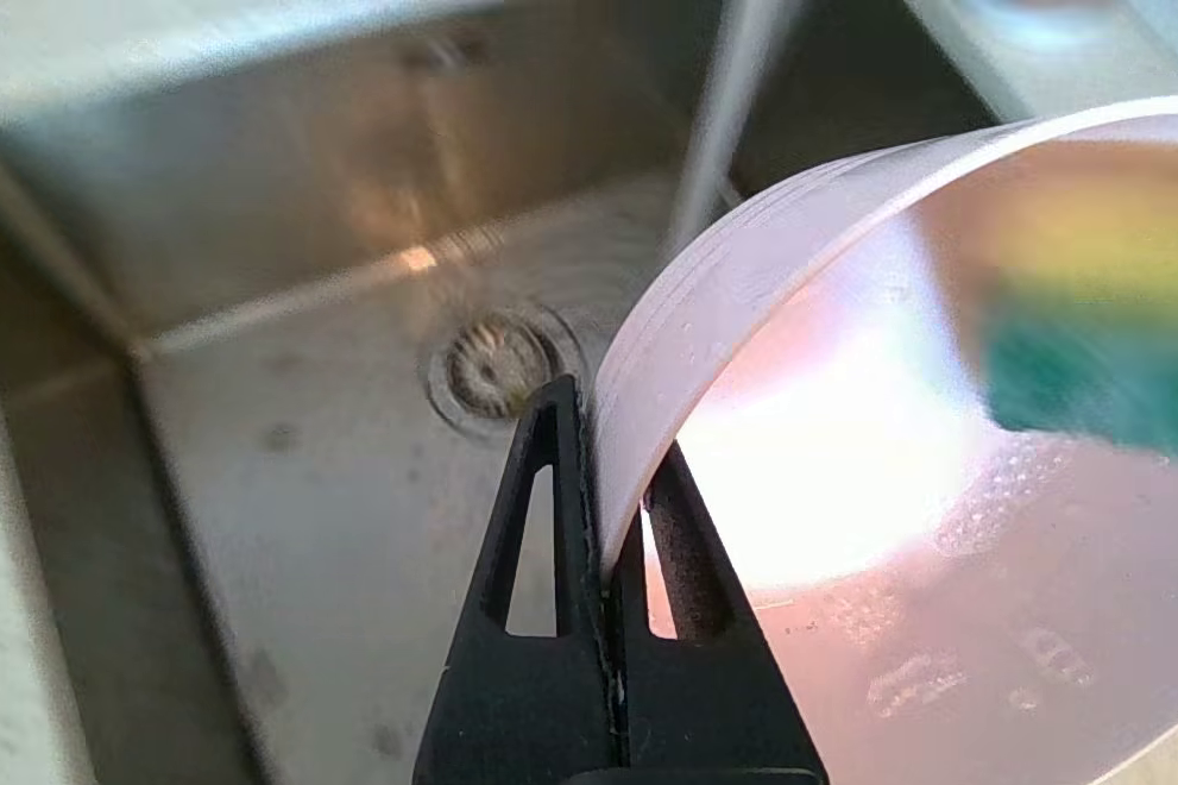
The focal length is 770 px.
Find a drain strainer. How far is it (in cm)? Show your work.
Pixel: (511, 349)
Edge pixels: (436, 412), (563, 321)
Span in pixels = √((563 - 436)² + (412 - 321)²) = 156 px
True span ≈ 11.9 cm
Distance = focal length × true span / span in pixels = 770 × 11.9 / 156 = 58.7 cm
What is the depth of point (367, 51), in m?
0.392
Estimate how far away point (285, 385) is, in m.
0.540
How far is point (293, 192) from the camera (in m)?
0.462
